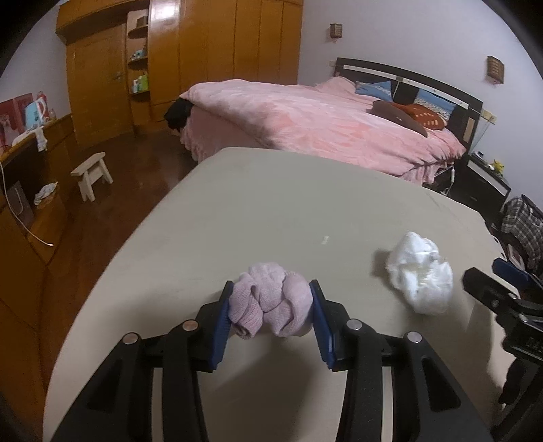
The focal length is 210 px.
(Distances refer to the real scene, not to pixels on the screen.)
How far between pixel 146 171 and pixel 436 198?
1.758 metres

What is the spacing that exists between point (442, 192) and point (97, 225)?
96.06 inches

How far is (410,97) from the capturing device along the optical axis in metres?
1.434

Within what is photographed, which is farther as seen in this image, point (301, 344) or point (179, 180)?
point (179, 180)

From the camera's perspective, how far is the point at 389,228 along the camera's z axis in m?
0.221

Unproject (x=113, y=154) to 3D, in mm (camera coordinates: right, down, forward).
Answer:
(-1775, -871, 1723)

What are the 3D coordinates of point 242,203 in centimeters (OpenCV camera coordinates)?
(-3.3, -3.3, 24.0)

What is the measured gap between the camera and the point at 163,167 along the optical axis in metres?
1.431

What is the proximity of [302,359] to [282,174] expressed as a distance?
24.3cm

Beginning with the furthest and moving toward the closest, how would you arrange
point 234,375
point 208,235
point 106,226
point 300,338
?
1. point 106,226
2. point 208,235
3. point 300,338
4. point 234,375

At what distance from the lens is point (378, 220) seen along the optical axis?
0.756 feet

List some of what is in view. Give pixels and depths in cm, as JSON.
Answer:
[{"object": "pink crumpled wad", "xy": [269, 304], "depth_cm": 9.7}]

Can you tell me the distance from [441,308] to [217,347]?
0.553ft

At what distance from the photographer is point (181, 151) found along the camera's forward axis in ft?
5.471

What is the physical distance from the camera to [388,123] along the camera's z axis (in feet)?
2.212

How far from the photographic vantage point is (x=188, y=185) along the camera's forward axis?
26.8cm

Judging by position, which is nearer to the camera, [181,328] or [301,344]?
[181,328]

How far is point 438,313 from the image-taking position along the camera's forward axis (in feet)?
0.395
